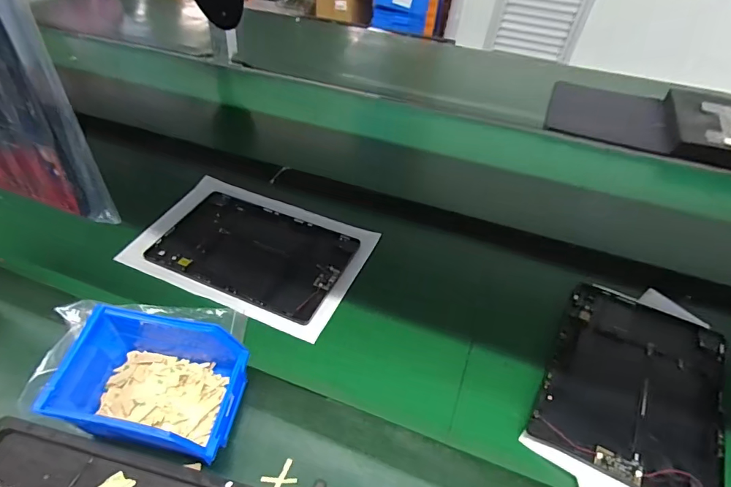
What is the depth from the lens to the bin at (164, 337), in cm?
39.6
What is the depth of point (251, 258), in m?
0.57
